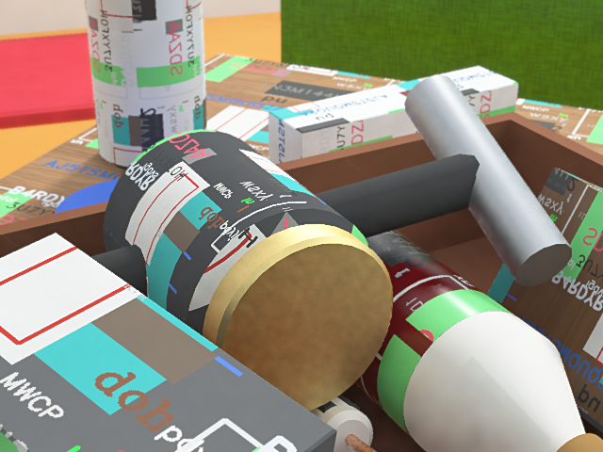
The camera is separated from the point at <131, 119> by 70.1cm.
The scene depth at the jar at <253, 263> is 38.6cm.
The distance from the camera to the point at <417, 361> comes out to 42.5cm.
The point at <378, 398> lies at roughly 45.2cm from the camera.
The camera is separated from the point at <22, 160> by 273.4cm.
